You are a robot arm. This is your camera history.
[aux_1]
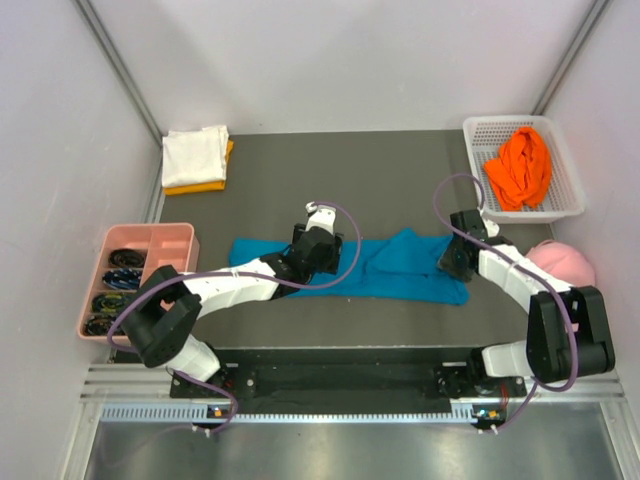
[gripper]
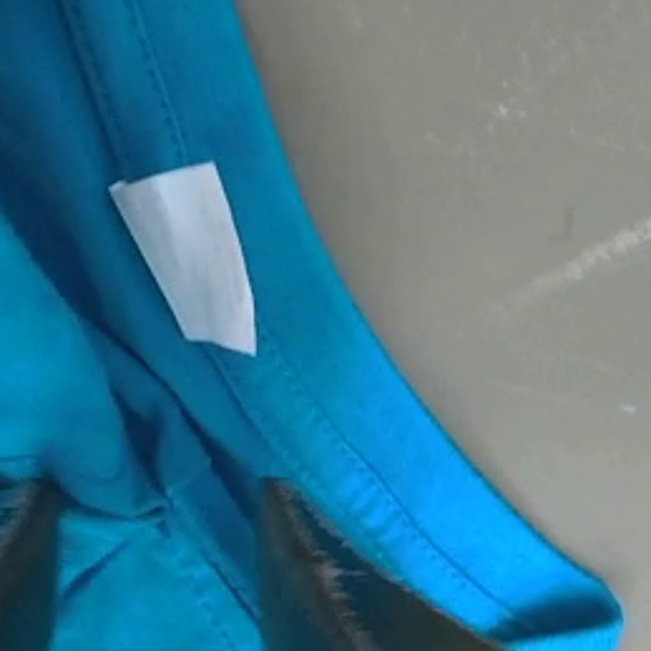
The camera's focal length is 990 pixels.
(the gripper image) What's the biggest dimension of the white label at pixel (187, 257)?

In real life, the white label at pixel (187, 257) is about 27 millimetres long.

